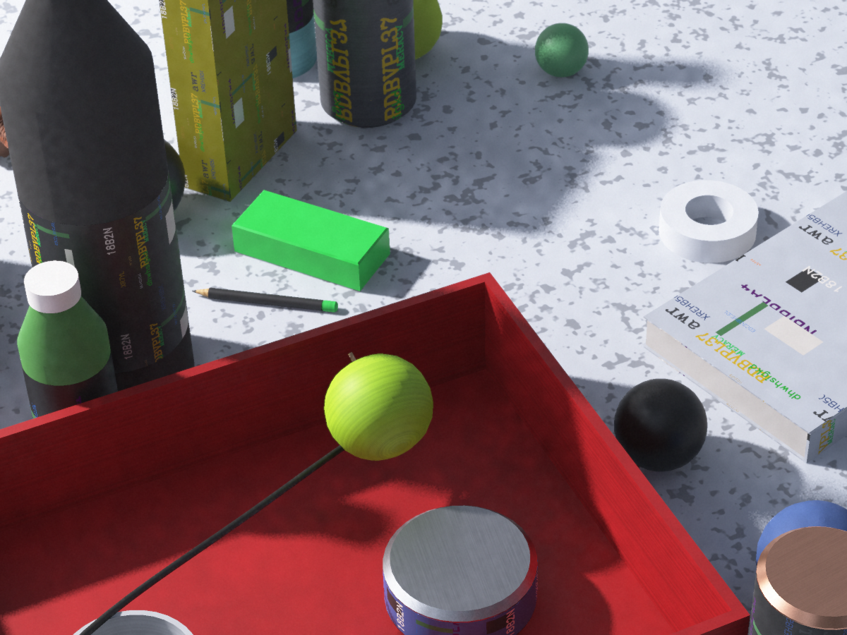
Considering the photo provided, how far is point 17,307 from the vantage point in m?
1.359

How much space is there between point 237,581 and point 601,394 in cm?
26.2

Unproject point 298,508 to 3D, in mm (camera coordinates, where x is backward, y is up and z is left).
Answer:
(-1213, -112, 73)

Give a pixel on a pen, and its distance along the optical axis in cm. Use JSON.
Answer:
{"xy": [269, 299], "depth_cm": 134.8}

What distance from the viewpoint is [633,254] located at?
4.536ft

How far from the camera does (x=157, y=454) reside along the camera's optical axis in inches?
48.09

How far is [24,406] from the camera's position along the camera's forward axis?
4.225 ft

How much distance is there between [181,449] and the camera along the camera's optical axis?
1.227 m

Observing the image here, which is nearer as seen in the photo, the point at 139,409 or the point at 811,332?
the point at 139,409

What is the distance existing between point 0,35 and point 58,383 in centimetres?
50.9

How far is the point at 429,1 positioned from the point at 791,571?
65.3 centimetres

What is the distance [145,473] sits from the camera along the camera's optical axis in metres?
1.226

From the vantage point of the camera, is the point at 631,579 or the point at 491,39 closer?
the point at 631,579

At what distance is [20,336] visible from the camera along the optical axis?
117.8 cm

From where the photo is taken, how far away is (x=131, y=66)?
113.5cm

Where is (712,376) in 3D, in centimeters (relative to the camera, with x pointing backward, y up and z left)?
(-127.2, -3.6, -17.7)

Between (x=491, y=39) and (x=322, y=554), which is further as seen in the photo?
(x=491, y=39)

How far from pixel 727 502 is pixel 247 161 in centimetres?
43.4
